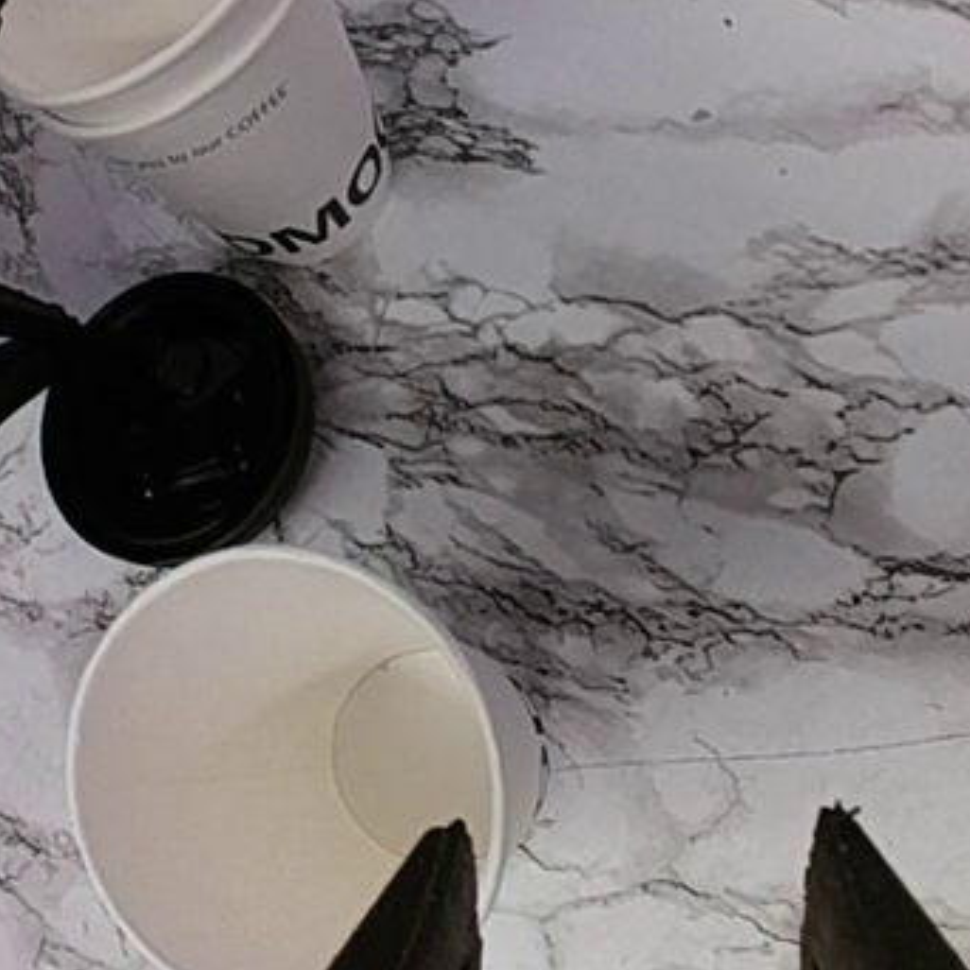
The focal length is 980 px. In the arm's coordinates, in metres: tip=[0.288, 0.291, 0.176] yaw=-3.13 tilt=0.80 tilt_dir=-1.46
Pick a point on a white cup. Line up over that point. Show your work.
White cup: pixel (276, 721)
Where the gripper would land: (698, 769)
Gap right in the image ≈ -0.104 m
Gap up in the image ≈ 0.011 m
Image right, in the arm's axes = (cos(yaw), sin(yaw)) = (cos(-3.13), sin(-3.13)) = (-1.000, -0.012)
Image up, in the arm's axes = (-sin(yaw), cos(yaw)) = (0.012, -1.000)
Move = gap right × image right + gap up × image up = -0.104 × (-1.000, -0.012) + 0.011 × (0.012, -1.000) = (0.104, -0.010) m
New position = tip + move = (0.288, 0.291) + (0.104, -0.010) = (0.392, 0.281) m
Length of the move = √(0.104² + (-0.010)²) = 0.104 m
Lined up before the move (within 0.02 m)? 0.104 ≥ 0.02, so no
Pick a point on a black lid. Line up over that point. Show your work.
Black lid: pixel (177, 426)
Where the gripper would land: (698, 769)
Gap right in the image ≈ -0.155 m
Gap up in the image ≈ 0.096 m
Image right, in the arm's axes = (cos(yaw), sin(yaw)) = (cos(-3.13), sin(-3.13)) = (-1.000, -0.012)
Image up, in the arm's axes = (-sin(yaw), cos(yaw)) = (0.012, -1.000)
Move = gap right × image right + gap up × image up = -0.155 × (-1.000, -0.012) + 0.096 × (0.012, -1.000) = (0.156, -0.094) m
New position = tip + move = (0.288, 0.291) + (0.156, -0.094) = (0.444, 0.197) m
Length of the move = √(0.156² + (-0.094)²) = 0.182 m
Lined up before the move (within 0.02 m)? 0.182 ≥ 0.02, so no
